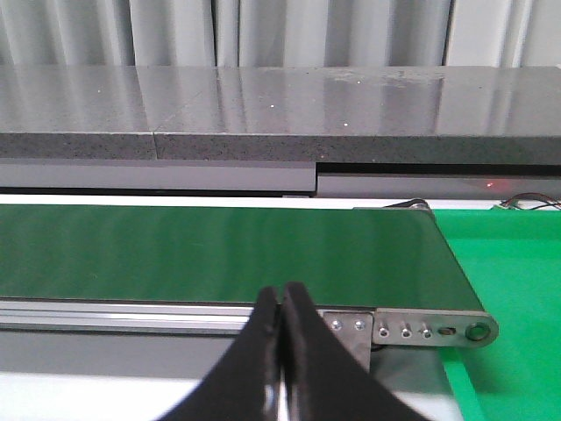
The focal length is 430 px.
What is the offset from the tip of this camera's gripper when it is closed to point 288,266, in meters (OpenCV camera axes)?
(0.006, 0.021, 0.228)

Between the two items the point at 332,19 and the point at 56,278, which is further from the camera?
the point at 332,19

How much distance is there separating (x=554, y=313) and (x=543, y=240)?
0.139 m

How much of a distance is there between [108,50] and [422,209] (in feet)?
3.460

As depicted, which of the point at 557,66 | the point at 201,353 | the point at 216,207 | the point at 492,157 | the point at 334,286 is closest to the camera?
the point at 334,286

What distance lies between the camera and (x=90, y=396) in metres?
0.319

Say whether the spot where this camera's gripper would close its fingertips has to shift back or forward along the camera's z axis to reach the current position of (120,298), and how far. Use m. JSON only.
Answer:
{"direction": "forward", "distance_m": 0.193}

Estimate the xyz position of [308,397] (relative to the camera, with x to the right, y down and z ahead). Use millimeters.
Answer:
(5, 30, 66)

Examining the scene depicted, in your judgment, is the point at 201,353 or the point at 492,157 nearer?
the point at 201,353

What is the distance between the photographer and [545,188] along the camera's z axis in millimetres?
594

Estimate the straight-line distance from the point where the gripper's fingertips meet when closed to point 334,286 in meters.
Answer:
0.209

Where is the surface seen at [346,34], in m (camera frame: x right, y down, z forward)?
(0.184, -0.441, 1.156)

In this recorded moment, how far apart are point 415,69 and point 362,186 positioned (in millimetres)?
570

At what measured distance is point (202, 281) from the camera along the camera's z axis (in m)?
0.327

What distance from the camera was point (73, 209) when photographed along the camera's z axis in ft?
1.439

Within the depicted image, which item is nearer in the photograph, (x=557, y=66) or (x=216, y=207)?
(x=216, y=207)

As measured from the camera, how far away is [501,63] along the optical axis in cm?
108.3

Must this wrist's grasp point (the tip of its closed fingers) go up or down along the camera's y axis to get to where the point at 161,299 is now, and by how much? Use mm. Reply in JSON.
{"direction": "down", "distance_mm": 38}

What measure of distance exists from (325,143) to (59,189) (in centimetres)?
39.8

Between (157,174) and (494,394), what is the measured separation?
48.3cm

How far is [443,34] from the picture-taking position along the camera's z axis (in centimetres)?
109.3

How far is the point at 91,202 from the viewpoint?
61.4 centimetres

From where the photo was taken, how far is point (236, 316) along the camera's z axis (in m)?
0.304

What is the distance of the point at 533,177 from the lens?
0.594 m

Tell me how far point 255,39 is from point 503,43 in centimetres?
61.4

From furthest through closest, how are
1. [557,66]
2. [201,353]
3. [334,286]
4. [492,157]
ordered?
1. [557,66]
2. [492,157]
3. [201,353]
4. [334,286]

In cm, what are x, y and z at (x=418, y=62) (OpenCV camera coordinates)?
(36.8, -35.9, 113.4)
